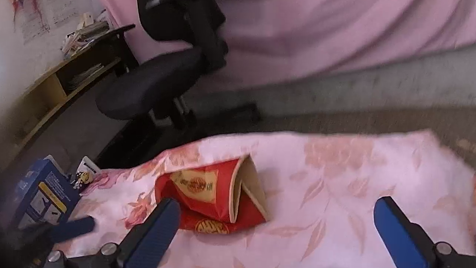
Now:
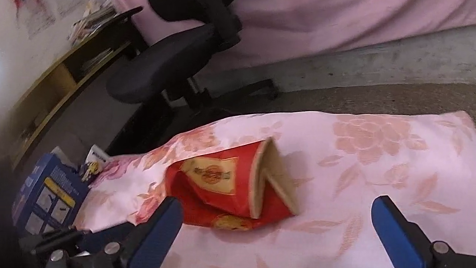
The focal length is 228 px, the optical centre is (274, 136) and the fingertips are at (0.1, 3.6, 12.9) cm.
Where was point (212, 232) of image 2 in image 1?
[194, 235]
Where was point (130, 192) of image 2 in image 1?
[120, 200]
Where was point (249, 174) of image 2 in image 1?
[229, 185]
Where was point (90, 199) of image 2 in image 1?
[81, 207]
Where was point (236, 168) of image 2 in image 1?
[217, 180]
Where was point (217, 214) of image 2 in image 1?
[200, 218]
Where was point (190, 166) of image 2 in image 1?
[177, 177]
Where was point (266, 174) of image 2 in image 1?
[243, 186]
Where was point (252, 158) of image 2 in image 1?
[232, 172]
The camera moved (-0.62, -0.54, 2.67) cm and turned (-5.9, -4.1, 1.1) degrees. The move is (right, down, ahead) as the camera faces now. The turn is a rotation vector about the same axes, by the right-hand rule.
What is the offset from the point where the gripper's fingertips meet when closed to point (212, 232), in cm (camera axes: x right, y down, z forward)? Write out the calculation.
Same point in image 1: (194, 235)
Lens distortion: too large to triangulate
Depth ≈ 15.9 cm
Right of the camera ≈ -4.8 cm
Down from the camera ≈ 7.4 cm
From the fingertips = (right, down, depth) - fingertips = (-4.8, 7.4, 15.9) - (0.1, 3.6, 12.9) = (-4.9, 3.8, 3.0) cm
Between the fingers? no
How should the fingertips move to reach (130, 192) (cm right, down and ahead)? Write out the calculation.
Same point in image 1: (120, 200)
Lens distortion: too large to triangulate
Depth ≈ 21.1 cm
Right of the camera ≈ -16.1 cm
Down from the camera ≈ 6.2 cm
From the fingertips = (right, down, depth) - fingertips = (-16.1, 6.2, 21.1) - (0.1, 3.6, 12.9) = (-16.2, 2.6, 8.2) cm
Between the fingers? no
